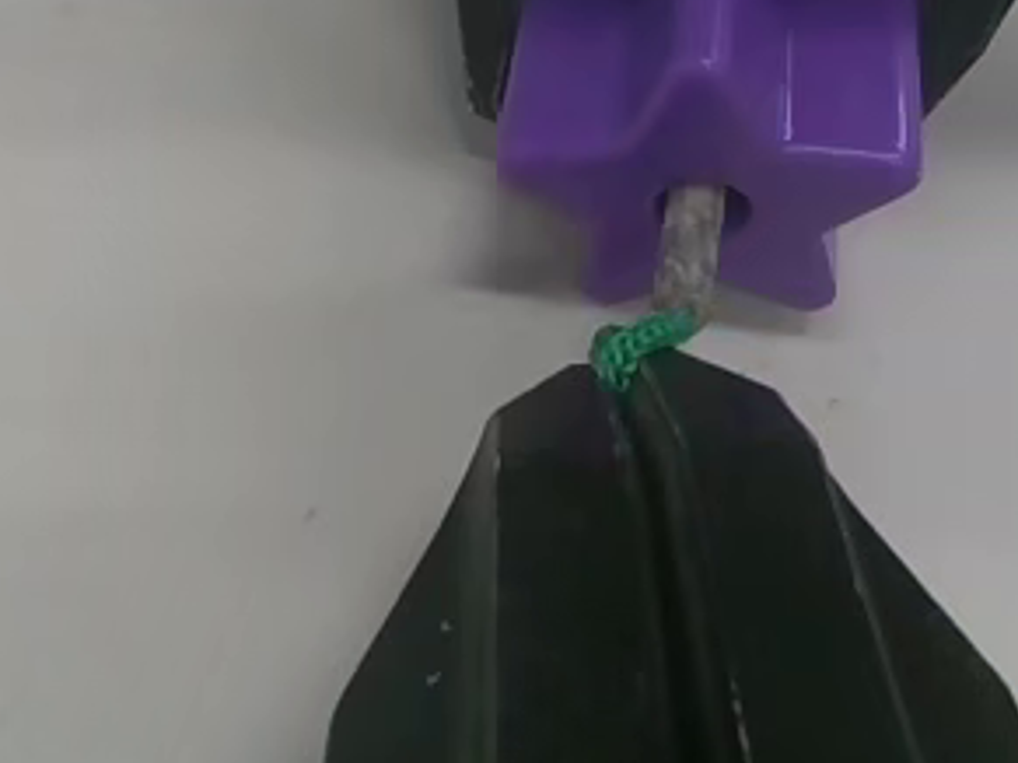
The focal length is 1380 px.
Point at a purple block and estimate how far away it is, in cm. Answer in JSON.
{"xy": [718, 26], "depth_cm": 9.9}
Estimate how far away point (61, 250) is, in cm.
12.0
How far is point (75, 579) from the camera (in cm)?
10.3
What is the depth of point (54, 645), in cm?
10.0
